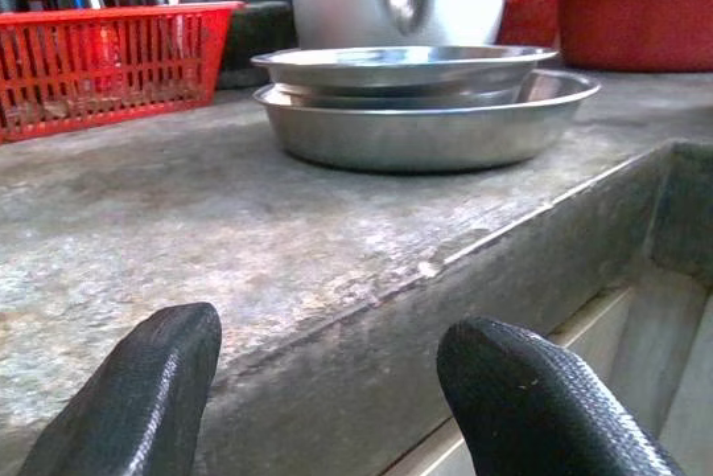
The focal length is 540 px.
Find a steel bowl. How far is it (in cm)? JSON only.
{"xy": [429, 140], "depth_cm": 24.0}
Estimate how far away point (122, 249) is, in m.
0.199
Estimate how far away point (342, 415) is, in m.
0.163
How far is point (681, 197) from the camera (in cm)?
30.2
